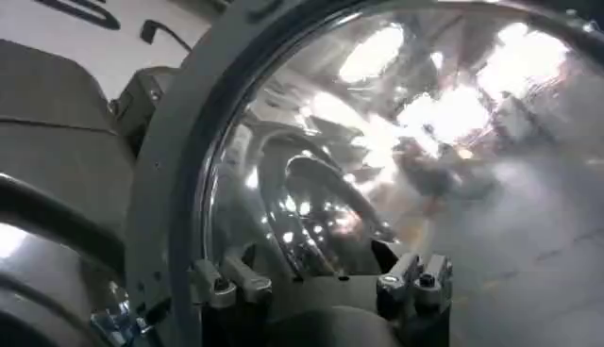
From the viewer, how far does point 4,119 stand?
12.23 inches
